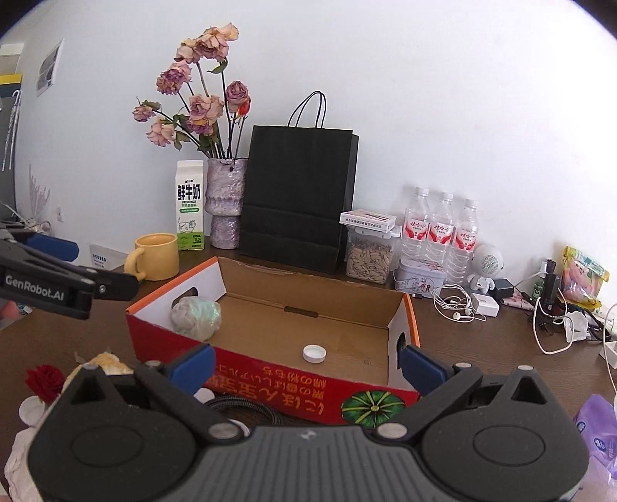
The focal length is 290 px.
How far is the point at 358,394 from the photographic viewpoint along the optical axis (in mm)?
238

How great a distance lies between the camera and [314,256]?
0.66 m

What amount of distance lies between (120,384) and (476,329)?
1.839 feet

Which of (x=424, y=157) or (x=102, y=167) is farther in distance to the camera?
(x=102, y=167)

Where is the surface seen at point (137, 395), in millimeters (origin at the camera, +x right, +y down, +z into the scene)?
(-56, 38, 76)

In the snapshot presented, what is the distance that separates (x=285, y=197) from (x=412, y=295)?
1.174ft

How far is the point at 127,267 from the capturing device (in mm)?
459

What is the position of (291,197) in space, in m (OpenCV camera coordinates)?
(-0.040, -0.185, 0.637)

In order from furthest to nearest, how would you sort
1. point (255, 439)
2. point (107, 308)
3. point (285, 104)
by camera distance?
point (285, 104) > point (107, 308) > point (255, 439)

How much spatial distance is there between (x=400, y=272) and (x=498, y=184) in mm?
350

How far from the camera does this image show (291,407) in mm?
264

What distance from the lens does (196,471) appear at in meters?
0.04

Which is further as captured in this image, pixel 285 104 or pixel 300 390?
pixel 285 104

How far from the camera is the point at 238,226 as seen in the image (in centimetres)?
73.1

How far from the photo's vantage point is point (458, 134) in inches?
22.08

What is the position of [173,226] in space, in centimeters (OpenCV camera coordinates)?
(-47.2, -18.2, 91.2)

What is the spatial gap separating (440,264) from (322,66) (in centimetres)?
58.0

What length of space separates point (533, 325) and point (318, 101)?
70.7 centimetres

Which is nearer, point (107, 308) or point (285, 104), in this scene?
point (107, 308)

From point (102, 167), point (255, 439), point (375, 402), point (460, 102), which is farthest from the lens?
point (102, 167)

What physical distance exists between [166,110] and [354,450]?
1.05 metres

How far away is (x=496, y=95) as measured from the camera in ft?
1.59

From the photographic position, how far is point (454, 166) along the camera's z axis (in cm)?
59.3
